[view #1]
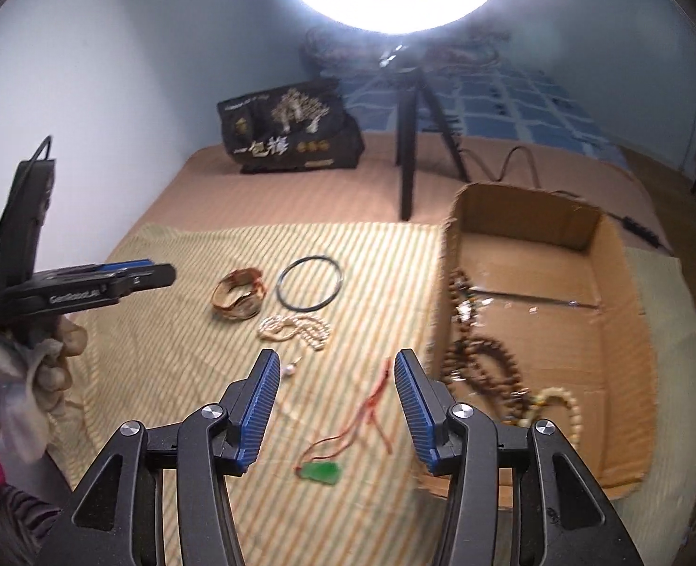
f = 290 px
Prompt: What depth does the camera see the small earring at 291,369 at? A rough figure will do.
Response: 24 centimeters

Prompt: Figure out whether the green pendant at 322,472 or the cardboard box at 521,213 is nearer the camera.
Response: the green pendant

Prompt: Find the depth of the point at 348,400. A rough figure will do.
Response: 21 centimeters

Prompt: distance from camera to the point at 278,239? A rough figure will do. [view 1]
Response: 35 centimeters

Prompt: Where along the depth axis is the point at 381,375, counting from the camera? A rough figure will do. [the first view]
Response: 22 centimeters

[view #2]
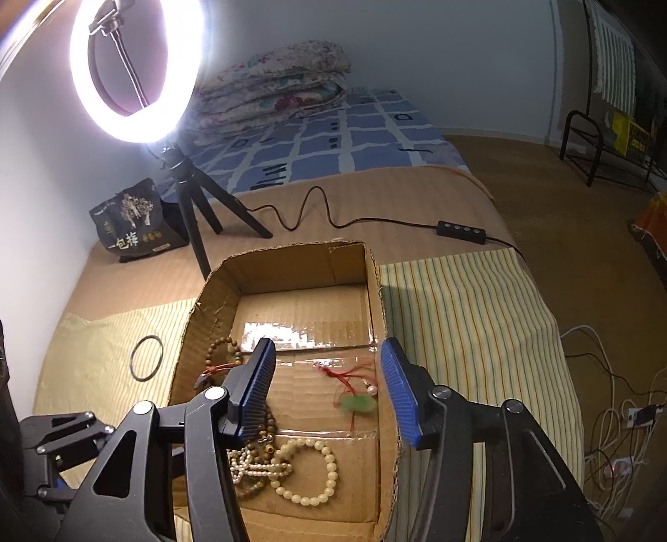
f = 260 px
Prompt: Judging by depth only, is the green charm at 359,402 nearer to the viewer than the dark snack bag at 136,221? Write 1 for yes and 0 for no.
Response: 1

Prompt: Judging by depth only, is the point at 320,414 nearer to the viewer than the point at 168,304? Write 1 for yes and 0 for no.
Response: 1

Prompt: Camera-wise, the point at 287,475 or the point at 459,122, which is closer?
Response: the point at 287,475

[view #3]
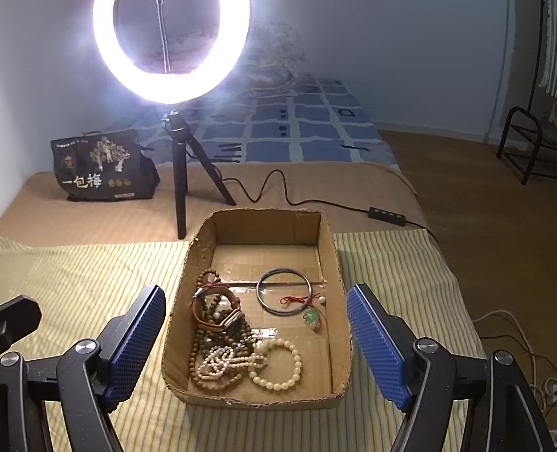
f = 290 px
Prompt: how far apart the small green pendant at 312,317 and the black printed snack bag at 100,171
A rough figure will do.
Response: 48 centimeters

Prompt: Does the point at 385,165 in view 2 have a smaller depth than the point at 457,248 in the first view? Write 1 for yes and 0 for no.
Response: 0

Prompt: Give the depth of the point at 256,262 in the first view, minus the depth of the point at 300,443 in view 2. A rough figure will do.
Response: 15 centimeters

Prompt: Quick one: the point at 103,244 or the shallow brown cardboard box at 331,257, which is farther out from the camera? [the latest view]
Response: the point at 103,244

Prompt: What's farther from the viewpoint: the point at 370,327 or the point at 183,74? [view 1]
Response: the point at 183,74

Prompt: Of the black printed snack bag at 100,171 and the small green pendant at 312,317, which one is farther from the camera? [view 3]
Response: the black printed snack bag

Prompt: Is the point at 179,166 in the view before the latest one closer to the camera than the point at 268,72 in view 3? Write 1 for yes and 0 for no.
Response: 1

